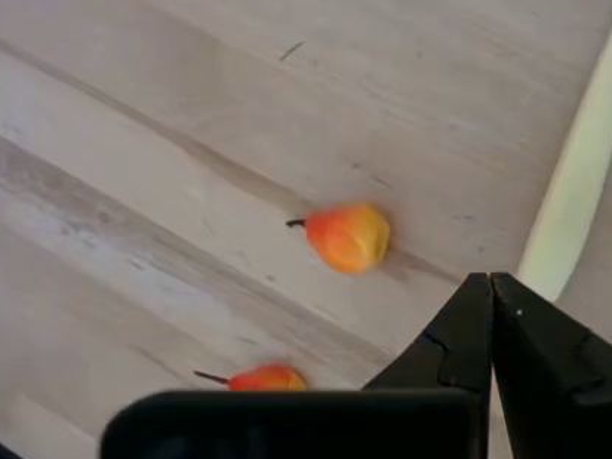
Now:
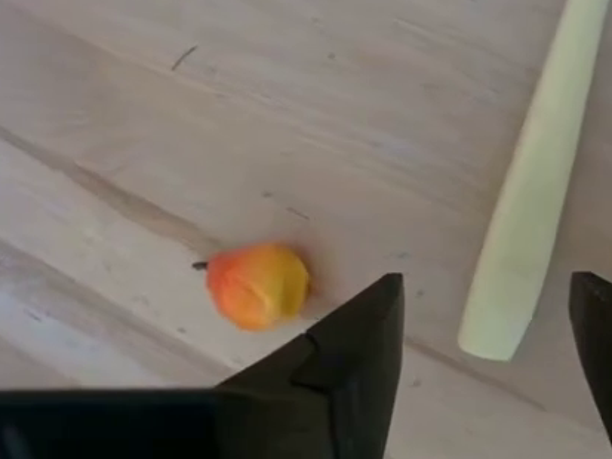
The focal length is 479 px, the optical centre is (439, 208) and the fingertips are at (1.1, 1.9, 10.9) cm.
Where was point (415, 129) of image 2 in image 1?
[485, 116]
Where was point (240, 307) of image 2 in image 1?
[343, 255]
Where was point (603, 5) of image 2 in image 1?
out of view
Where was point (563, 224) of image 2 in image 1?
[602, 195]
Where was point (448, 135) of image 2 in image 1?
[512, 121]
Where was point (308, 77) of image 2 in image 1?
[399, 71]
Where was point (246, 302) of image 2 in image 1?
[348, 252]
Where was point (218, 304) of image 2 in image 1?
[321, 253]
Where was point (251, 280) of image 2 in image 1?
[354, 233]
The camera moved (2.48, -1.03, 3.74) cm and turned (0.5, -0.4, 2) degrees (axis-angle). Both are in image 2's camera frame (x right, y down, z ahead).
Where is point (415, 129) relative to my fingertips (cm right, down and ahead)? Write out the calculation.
Same point in image 1: (485, 116)
Lens distortion: small
Without the rotation = (485, 116) rotated by (-0.5, 0.4, -2) degrees = (485, 119)
Parallax in x = 485 - 415 = 70 px
Pixels from centre = 485 - 439 = 46 px
Depth = (focal length * move right - pixels from centre * move ahead) / parallax = (479 * 2.48 - 46 * 3.74) / 70 = (1187.92 - 172.04) / 70 = 1015.88 / 70 = 14.5 cm
Right of the camera = (x - centre x) * depth / focal length = (415 - 439) * 14.5 / 479 = -0.7 cm
Down from the camera = (y - centre y) * depth / focal length = (129 - 208) * 14.5 / 479 = -2.4 cm
Offset = (right, down, depth) - fingertips = (-0.7, -2.4, 14.5) - (1.1, 1.9, 10.9) = (-1.8, -4.3, 3.6) cm
Would the fingertips close on that exact spot? no
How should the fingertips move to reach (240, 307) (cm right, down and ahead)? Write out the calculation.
Same point in image 1: (343, 255)
Lens distortion: small
Without the rotation = (343, 255) rotated by (-0.5, 0.4, -2) degrees = (348, 262)
Parallax in x = 348 - 240 = 108 px
Pixels from centre = 348 - 439 = -91 px
Depth = (focal length * move right - pixels from centre * move ahead) / parallax = (479 * 2.48 - (-91) * 3.74) / 108 = (1187.92 - (-340.34)) / 108 = 1528.26 / 108 = 14.2 cm
Right of the camera = (x - centre x) * depth / focal length = (240 - 439) * 14.2 / 479 = -5.9 cm
Down from the camera = (y - centre y) * depth / focal length = (307 - 208) * 14.2 / 479 = 2.9 cm
Offset = (right, down, depth) - fingertips = (-5.9, 2.9, 14.2) - (1.1, 1.9, 10.9) = (-7.0, 1.0, 3.3) cm
Would the fingertips close on that exact spot? no
